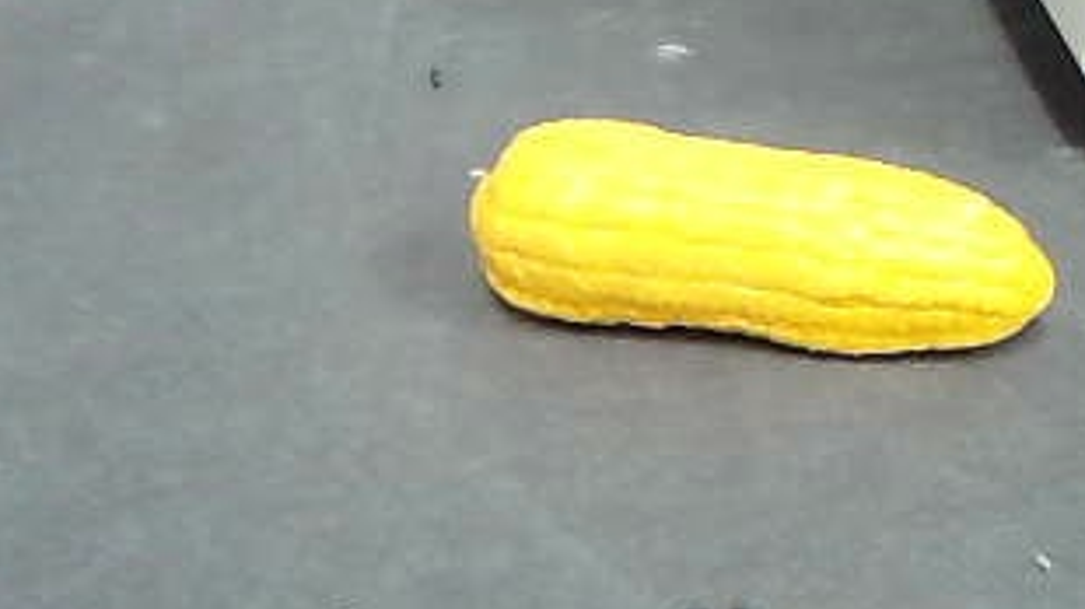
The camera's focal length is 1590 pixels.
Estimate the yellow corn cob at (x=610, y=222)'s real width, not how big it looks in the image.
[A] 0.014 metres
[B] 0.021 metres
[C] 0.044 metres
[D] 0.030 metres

C

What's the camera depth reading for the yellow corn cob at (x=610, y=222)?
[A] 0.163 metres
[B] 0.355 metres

B

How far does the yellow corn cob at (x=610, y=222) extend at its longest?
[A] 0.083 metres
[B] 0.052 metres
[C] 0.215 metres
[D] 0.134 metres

D

